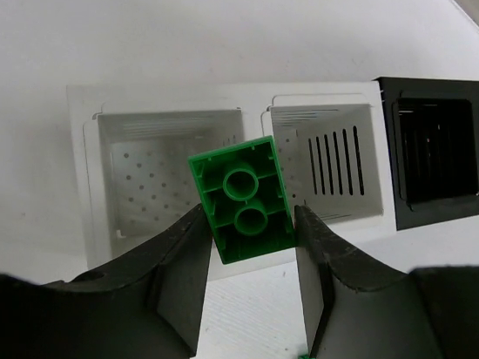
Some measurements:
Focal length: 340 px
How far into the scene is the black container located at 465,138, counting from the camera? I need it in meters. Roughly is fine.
about 0.27 meters

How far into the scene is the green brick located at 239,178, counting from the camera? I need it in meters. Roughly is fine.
about 0.14 meters

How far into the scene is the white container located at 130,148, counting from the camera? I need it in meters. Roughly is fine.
about 0.27 meters

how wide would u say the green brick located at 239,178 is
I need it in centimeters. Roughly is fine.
about 3 centimeters

